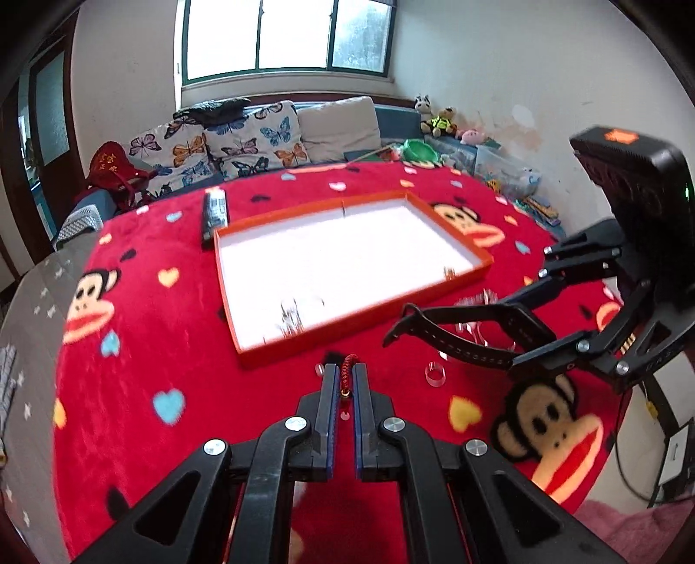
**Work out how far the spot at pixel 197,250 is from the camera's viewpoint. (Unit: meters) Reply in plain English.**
The distance from the camera to the spot at pixel 197,250 is 0.313 meters.

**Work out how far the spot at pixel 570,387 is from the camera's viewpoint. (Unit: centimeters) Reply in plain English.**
Measured from the camera, the spot at pixel 570,387 is 20.7 centimeters away.

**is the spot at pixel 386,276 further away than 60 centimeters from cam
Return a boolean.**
false

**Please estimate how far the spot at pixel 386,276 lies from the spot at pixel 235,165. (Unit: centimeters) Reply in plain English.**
Going straight from the spot at pixel 386,276 to the spot at pixel 235,165 covers 143.7 centimeters.

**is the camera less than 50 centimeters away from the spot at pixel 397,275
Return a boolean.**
true

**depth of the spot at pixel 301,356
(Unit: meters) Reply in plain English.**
The estimated depth of the spot at pixel 301,356 from the camera is 0.224 meters.

